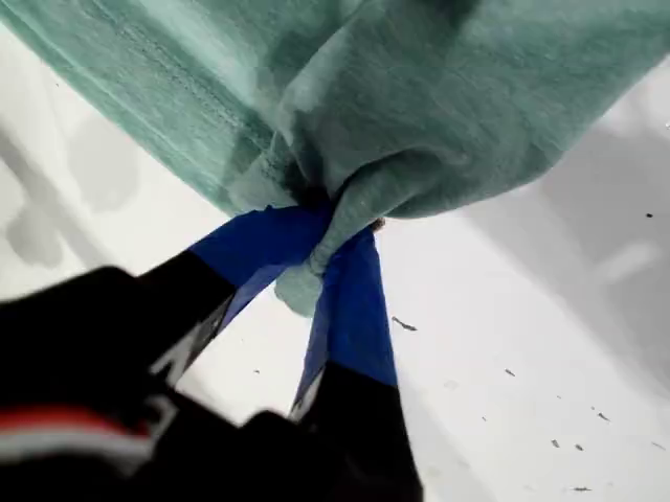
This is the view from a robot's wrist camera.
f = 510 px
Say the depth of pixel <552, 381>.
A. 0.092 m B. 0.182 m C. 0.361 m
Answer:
B
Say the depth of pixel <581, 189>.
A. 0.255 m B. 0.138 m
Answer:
B
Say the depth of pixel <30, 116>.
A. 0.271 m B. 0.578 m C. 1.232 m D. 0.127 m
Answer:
A
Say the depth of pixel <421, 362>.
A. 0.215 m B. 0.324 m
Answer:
A
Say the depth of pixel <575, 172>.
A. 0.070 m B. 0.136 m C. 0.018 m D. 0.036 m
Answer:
B
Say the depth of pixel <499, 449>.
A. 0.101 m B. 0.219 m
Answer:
B
